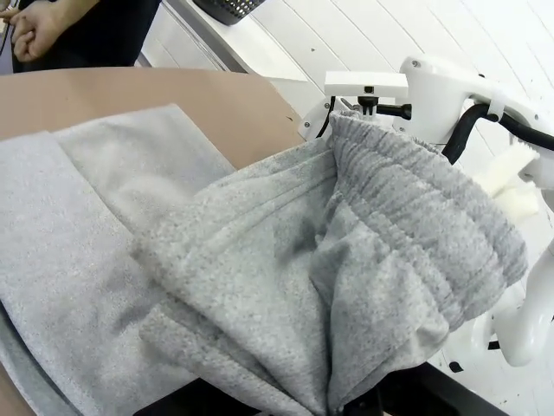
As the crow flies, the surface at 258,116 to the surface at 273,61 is 51.1 cm.
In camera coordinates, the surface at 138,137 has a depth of 28.7 cm.
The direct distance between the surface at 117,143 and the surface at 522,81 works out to 207.3 cm.
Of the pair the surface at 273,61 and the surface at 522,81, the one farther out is the surface at 522,81.
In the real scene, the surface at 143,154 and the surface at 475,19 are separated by 194.1 cm, point to point.
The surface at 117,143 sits 26.1 cm from the camera.
